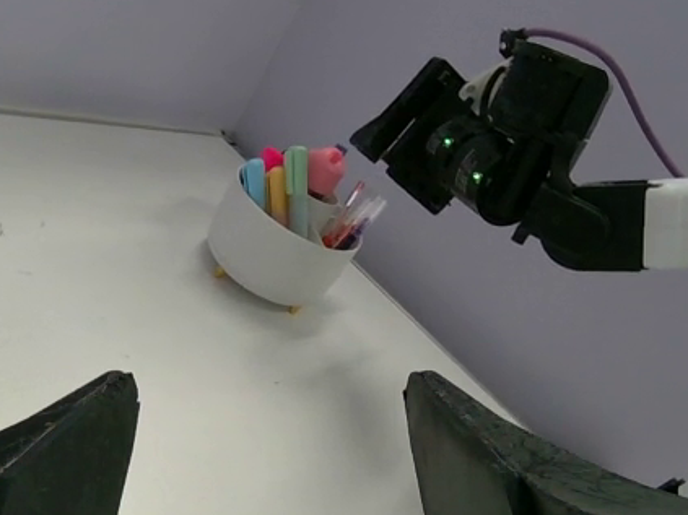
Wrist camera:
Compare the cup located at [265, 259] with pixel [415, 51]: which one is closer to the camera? the cup located at [265, 259]
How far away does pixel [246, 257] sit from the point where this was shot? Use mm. 620 mm
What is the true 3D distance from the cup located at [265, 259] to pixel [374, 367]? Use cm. 17.3 cm
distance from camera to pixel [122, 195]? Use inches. 26.5 in
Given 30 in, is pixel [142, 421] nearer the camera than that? yes
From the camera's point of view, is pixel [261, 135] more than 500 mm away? yes
